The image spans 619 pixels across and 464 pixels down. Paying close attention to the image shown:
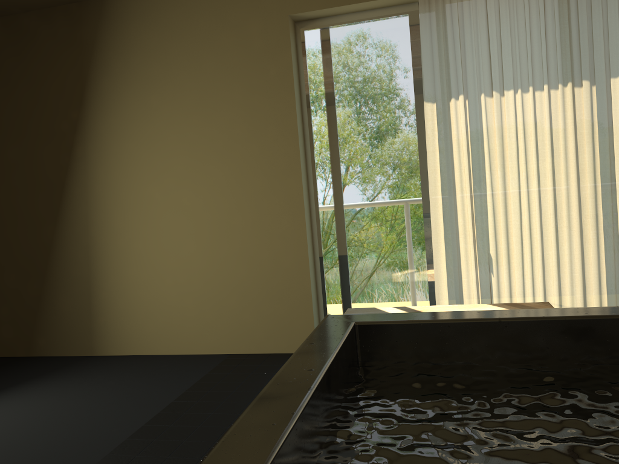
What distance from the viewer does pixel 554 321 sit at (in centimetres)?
127

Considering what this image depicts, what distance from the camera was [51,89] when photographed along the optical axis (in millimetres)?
4065

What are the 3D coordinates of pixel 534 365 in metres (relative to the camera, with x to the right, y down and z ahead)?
(0.54, 0.34, 1.28)

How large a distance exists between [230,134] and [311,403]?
3.06m

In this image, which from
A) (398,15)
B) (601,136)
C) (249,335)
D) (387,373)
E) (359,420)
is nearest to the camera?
(359,420)

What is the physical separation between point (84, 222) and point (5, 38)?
1.55 meters

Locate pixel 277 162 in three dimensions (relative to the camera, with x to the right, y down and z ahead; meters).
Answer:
(-0.22, -0.42, 3.69)

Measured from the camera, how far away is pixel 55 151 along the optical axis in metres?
4.09

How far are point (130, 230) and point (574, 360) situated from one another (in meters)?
3.37

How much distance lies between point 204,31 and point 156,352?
236 cm

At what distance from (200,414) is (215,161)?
1757mm

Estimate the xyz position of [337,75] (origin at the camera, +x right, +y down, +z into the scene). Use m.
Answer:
(0.19, -1.03, 3.73)

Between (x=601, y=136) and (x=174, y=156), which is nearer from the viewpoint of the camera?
(x=601, y=136)

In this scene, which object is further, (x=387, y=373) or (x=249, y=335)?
(x=249, y=335)

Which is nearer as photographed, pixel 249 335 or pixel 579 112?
pixel 579 112

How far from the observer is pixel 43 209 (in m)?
4.16

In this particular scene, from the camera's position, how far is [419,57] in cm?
359

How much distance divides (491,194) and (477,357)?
2232mm

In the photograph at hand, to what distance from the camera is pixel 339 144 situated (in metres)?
3.76

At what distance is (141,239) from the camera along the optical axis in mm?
3975

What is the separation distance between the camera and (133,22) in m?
3.87

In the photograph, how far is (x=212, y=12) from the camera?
3.73 m

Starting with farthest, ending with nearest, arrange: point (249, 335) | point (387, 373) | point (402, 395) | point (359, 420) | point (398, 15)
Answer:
point (249, 335) > point (398, 15) > point (387, 373) > point (402, 395) > point (359, 420)
